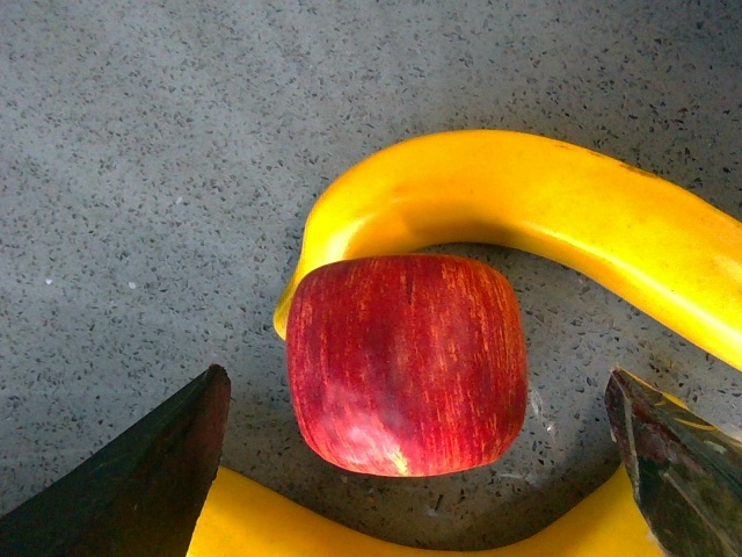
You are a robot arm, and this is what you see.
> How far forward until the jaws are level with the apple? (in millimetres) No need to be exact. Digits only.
10
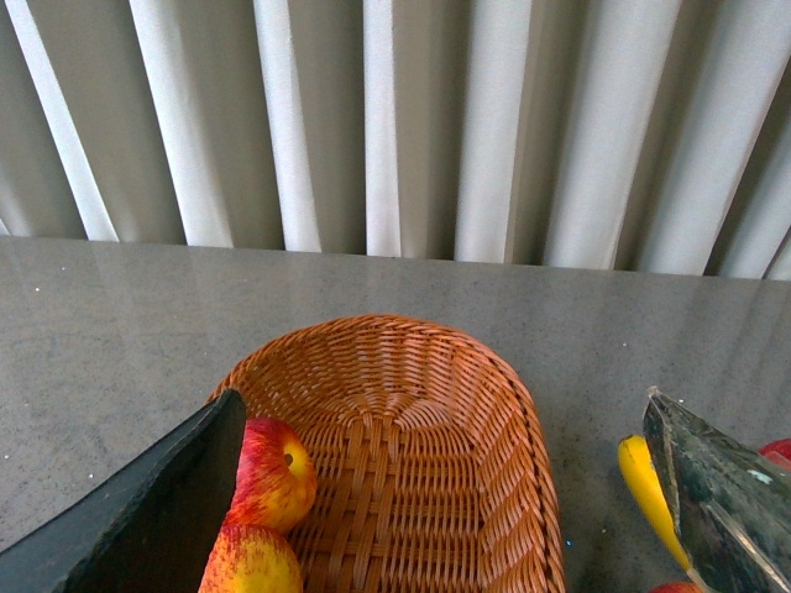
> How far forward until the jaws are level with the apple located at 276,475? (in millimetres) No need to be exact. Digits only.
117
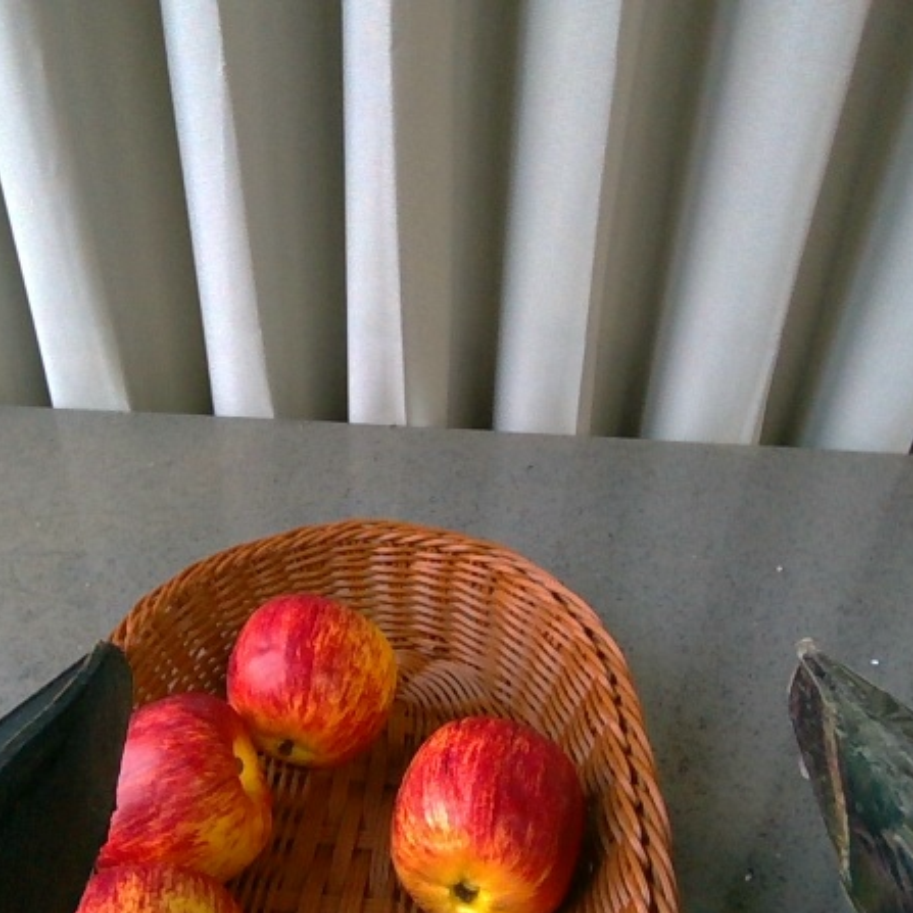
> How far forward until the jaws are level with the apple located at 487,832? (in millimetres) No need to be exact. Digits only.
103
